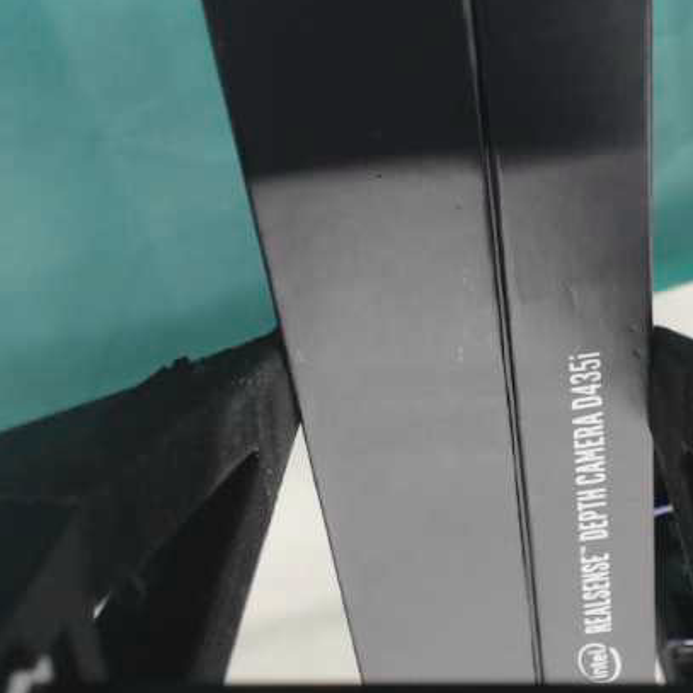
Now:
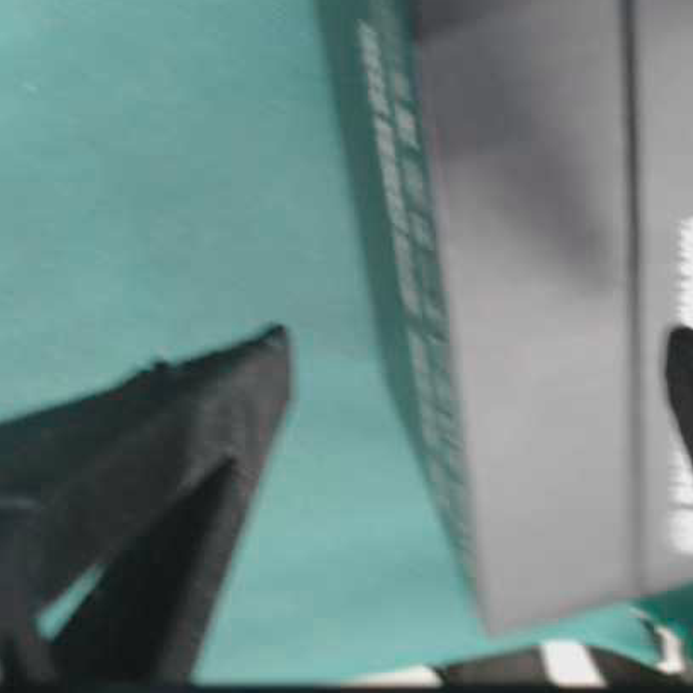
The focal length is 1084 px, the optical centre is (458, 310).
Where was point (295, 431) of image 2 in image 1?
hidden
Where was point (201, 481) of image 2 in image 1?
on the gripper
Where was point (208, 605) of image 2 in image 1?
on the gripper
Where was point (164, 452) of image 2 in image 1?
on the gripper
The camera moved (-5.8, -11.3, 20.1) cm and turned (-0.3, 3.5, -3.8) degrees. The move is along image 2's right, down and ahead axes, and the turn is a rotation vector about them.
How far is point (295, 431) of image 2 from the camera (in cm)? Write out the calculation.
In image 1: hidden, so can't triangulate
Estimated depth ≈ 28.6 cm
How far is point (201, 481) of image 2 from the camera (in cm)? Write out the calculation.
In image 1: it moves with the camera, so can't triangulate
Estimated depth ≈ 14.2 cm
